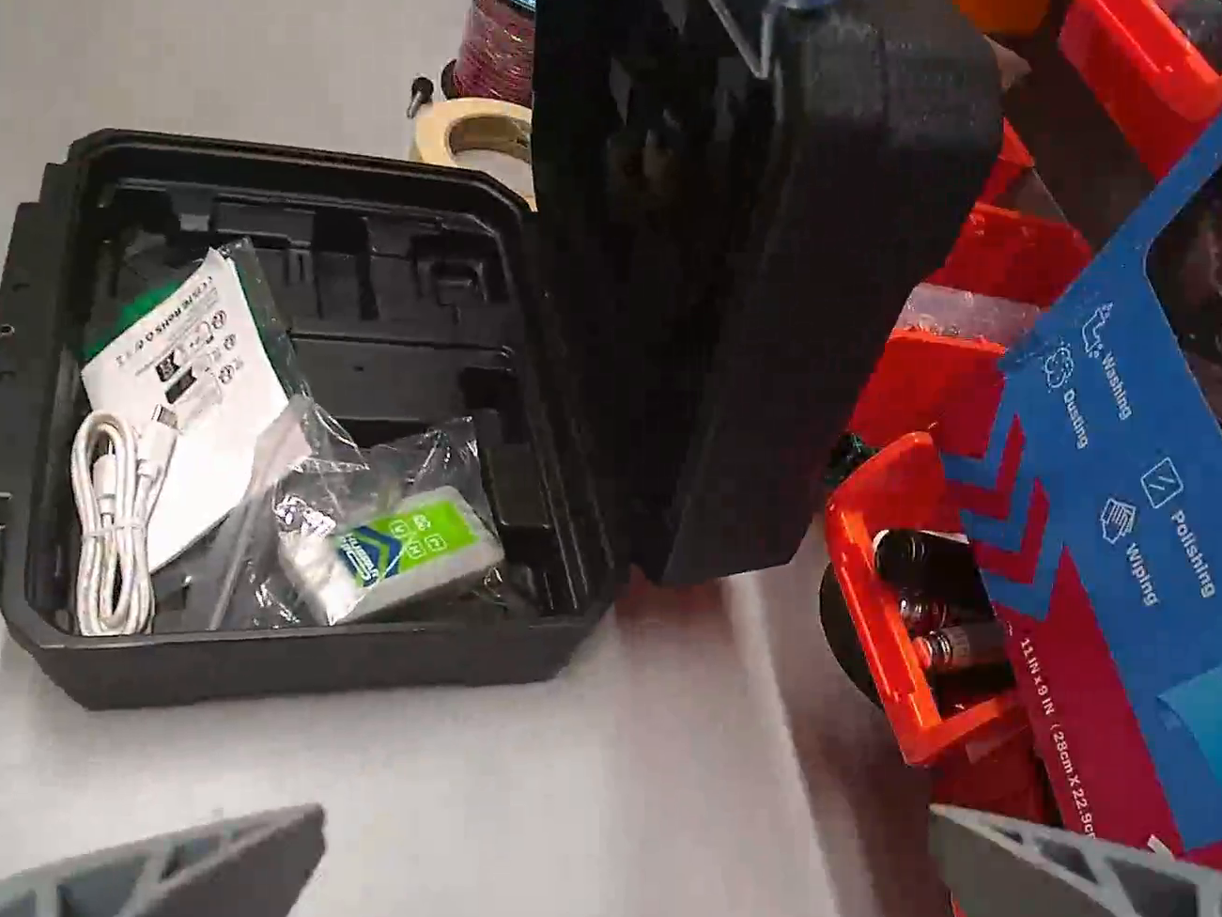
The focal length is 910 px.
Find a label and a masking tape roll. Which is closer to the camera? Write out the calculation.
Label: pixel (397, 541), depth ~ 34.0 cm
Masking tape roll: pixel (448, 127), depth ~ 52.6 cm
Compare the depths: 34.0 < 52.6
Closer to the camera: label
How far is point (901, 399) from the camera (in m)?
0.36
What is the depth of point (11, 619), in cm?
26.2
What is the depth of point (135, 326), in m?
0.35
